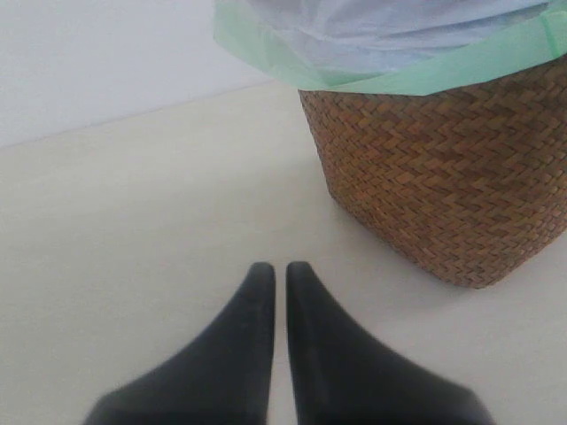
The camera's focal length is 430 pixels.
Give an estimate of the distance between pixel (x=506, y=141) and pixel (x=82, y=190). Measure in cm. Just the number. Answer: 46.5
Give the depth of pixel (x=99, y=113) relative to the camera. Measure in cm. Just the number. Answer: 65.1
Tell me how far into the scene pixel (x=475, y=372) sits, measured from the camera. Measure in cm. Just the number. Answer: 25.7
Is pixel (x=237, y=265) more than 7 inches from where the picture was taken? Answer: Yes
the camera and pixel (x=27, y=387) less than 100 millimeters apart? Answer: No
